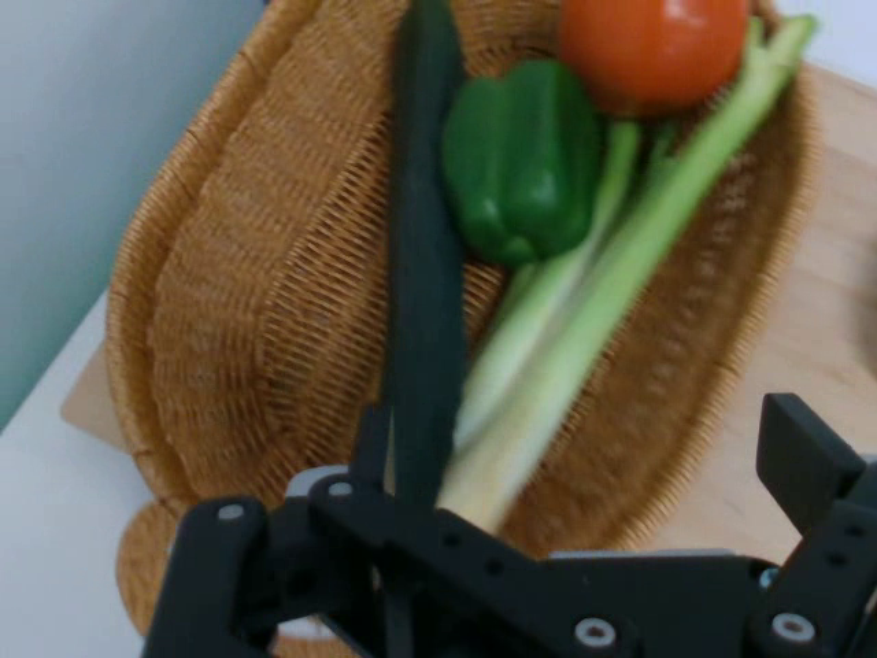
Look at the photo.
- How wide should I open the fingers to get around the pepper?
- about 8.0 cm
- If I'm looking through this camera, how far away is the pepper?
- about 36.2 cm
